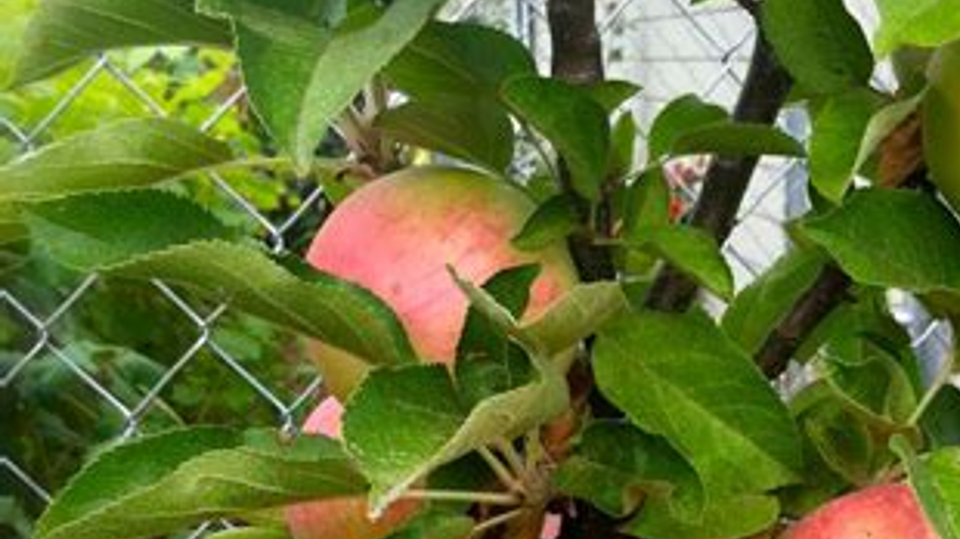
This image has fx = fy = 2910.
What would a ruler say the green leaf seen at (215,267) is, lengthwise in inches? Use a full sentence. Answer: Measured end to end, the green leaf seen at (215,267) is approximately 3.9 in.
